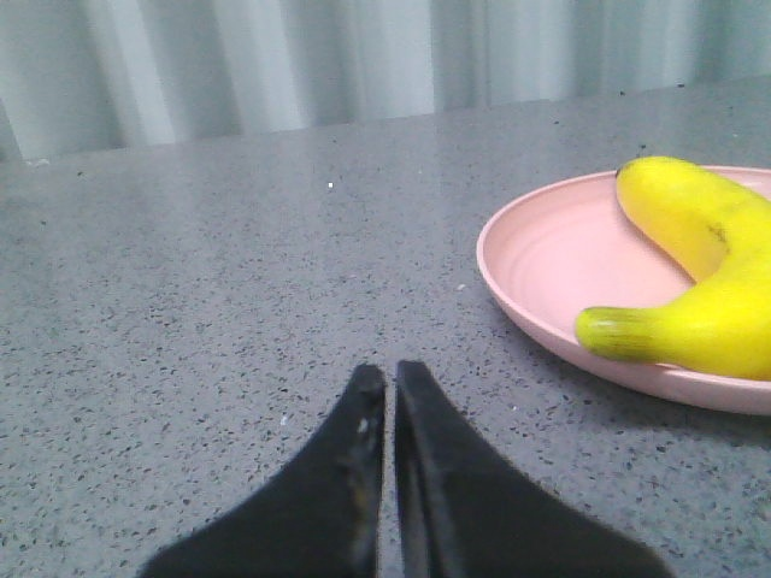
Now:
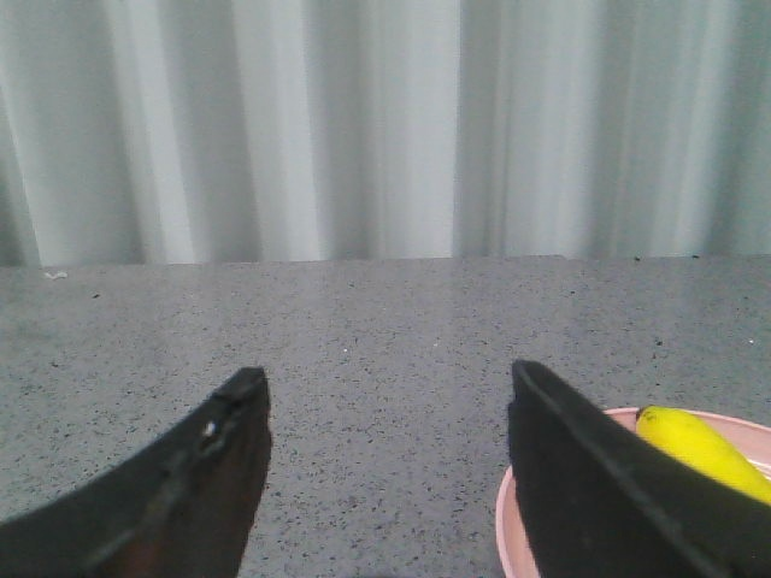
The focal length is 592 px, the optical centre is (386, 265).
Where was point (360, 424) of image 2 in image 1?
[348, 229]
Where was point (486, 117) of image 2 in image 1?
out of view
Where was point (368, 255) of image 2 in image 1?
[350, 119]
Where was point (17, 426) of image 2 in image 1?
[11, 263]
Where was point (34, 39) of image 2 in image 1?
out of view
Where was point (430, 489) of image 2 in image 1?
[418, 262]
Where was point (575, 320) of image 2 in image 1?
[559, 141]
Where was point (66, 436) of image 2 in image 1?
[61, 265]
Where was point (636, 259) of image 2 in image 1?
[621, 93]
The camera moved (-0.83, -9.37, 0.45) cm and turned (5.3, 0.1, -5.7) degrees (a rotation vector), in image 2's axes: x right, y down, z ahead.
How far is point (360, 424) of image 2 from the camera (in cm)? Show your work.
Same point in image 1: (348, 229)
Lens distortion: small
With the camera's turn undone = (348, 229) rotated by (-5.3, -0.1, 5.7) degrees = (348, 280)
Disparity in y = 280 - 424 = -144 px
Pixels from centre = 280 - 265 = 15 px
Depth = (focal length * move down - pixels from centre * move ahead) / disparity = (592 * (-9.37) - 15 * 0.45) / (-144) = (-5547.04 - 6.75) / (-144) = -5553.79 / (-144) = 38.6 cm
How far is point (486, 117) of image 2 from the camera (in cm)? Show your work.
Same point in image 1: out of view, so can't triangulate
Depth by eye ≈ 63.6 cm
